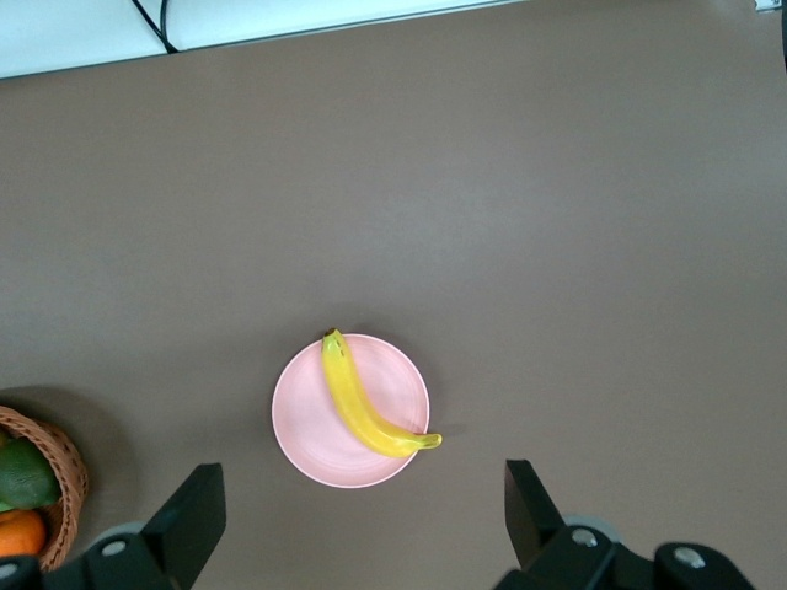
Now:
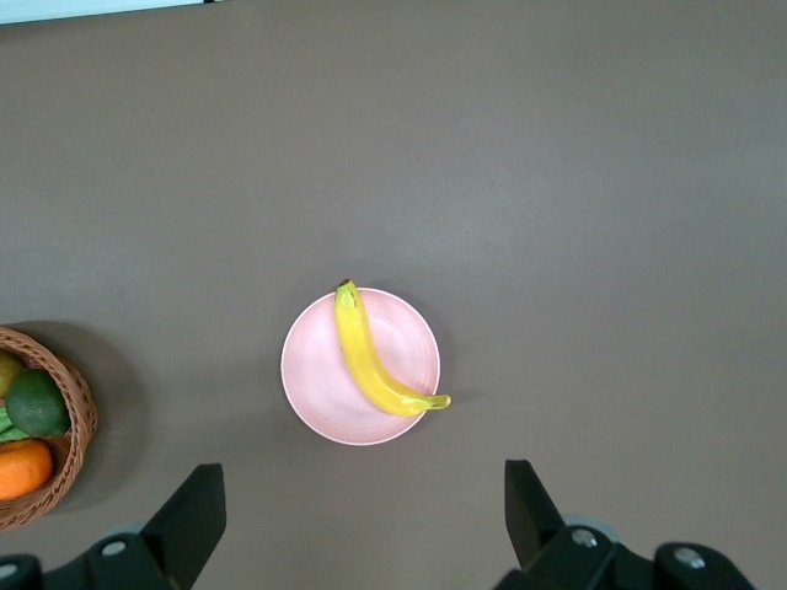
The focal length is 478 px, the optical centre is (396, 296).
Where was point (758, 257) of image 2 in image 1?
[729, 276]
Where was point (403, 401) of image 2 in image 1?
[396, 443]
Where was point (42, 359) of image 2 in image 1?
[27, 431]
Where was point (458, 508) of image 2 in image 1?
[455, 539]
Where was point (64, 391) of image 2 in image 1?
[52, 462]
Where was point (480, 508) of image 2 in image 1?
[477, 537]
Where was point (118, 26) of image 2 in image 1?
[79, 81]
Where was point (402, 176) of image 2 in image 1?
[380, 218]
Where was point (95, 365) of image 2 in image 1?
[82, 427]
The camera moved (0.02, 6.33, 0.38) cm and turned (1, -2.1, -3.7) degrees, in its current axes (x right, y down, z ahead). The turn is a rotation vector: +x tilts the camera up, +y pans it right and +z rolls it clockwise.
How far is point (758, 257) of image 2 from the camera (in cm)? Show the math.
Match in image 1: (729, 276)
Lens distortion: small
Corrected for the turn = (729, 276) rotated by (-1, 2.1, 3.7) degrees = (756, 307)
Disparity in y = 307 - 257 = 50 px
Pixels from centre = 307 - 296 = 11 px
Depth = (focal length * move down - pixels from centre * move ahead) / disparity = (478 * 6.33 - 11 * 0.38) / 50 = (3025.74 - 4.18) / 50 = 3021.56 / 50 = 60.4 cm
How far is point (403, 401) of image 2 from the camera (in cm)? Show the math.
Match in image 1: (396, 443)
Lens distortion: small
Corrected for the turn = (396, 443) rotated by (-1, 2.1, 3.7) degrees = (404, 452)
Disparity in y = 452 - 401 = 51 px
Pixels from centre = 452 - 296 = 156 px
Depth = (focal length * move down - pixels from centre * move ahead) / disparity = (478 * 6.33 - 156 * 0.38) / 51 = (3025.74 - 59.28) / 51 = 2966.46 / 51 = 58.2 cm
